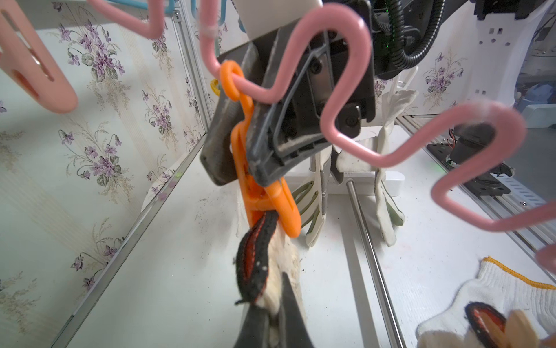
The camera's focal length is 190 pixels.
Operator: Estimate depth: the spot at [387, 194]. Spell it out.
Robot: Thirty-seven centimetres.
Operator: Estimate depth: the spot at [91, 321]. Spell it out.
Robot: Twenty-nine centimetres.
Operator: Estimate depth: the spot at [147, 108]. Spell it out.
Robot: Fifty-two centimetres.
